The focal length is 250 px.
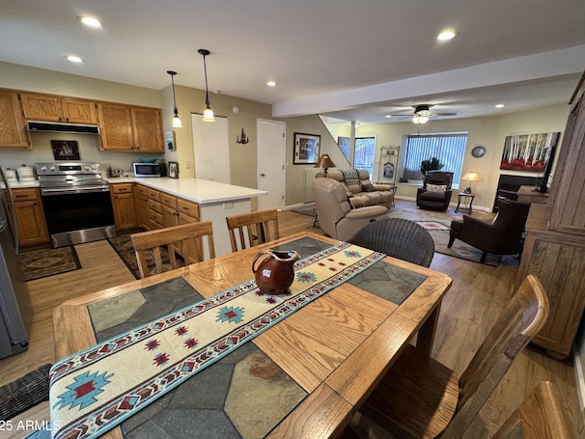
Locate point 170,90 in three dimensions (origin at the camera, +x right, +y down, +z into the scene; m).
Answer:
(-1.98, -2.11, 3.99)

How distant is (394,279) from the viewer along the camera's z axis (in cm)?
127

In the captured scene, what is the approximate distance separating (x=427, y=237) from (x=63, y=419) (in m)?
1.76

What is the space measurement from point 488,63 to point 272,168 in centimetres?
397

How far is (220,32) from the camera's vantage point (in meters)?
2.21

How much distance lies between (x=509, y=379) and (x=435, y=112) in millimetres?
5698

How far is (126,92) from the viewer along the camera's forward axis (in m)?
4.00

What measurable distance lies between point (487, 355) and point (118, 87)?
529cm

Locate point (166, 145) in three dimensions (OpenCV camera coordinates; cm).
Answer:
(-227, -135, 445)

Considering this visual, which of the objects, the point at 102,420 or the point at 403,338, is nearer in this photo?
the point at 102,420

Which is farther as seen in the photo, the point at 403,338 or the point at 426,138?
the point at 426,138

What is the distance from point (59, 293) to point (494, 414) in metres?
3.60

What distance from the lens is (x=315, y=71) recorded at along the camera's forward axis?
320cm

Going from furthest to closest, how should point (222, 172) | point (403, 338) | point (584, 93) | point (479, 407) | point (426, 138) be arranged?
point (426, 138)
point (222, 172)
point (584, 93)
point (403, 338)
point (479, 407)

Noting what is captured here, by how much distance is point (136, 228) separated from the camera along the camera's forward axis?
13.8 feet

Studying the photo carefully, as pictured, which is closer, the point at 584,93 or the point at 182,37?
the point at 584,93

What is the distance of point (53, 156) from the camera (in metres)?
3.71

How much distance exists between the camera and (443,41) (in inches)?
91.0

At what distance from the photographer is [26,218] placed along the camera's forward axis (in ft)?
10.7

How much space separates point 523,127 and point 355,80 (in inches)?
181

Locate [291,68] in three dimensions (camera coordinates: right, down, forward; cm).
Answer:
(-2, -190, 310)

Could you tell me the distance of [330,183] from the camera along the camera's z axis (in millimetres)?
3694

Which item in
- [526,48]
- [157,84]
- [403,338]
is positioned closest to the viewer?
[403,338]
